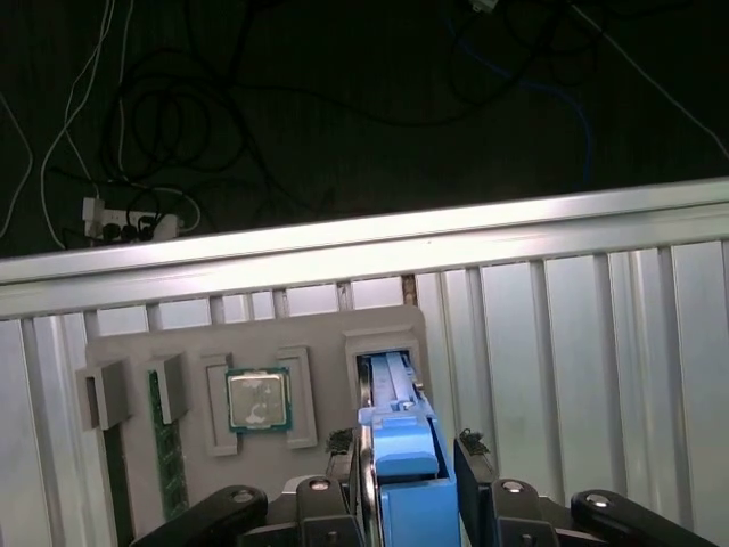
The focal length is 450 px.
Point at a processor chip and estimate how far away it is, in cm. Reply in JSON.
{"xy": [259, 399], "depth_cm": 25.9}
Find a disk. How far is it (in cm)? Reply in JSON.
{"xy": [407, 457], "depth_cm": 12.6}
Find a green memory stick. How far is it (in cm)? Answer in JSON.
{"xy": [165, 450], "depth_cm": 25.4}
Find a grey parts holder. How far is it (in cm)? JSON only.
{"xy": [332, 343], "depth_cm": 27.0}
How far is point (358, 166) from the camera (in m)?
1.091
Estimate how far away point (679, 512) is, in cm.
28.3
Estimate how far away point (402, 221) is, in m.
0.276
